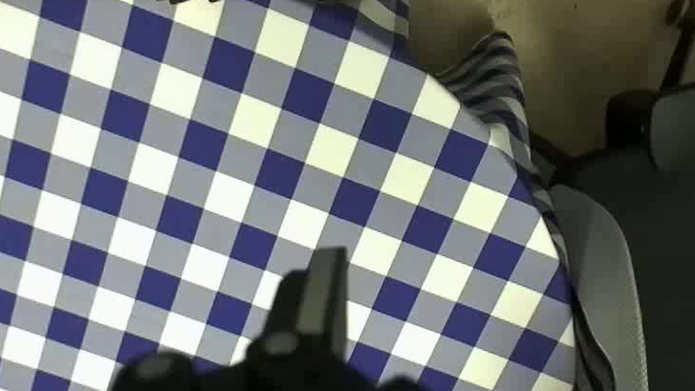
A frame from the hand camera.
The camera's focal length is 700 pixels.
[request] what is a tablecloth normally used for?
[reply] it's used to cover and protect a table, or make it look nicer.
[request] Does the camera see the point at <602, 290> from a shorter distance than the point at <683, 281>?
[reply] yep
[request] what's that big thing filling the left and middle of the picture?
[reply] it's a table covered with a checkered cloth.
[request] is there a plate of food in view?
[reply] no, there's no plate of food in view.
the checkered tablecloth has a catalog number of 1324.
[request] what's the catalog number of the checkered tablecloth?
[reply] its catalog number is 1324.
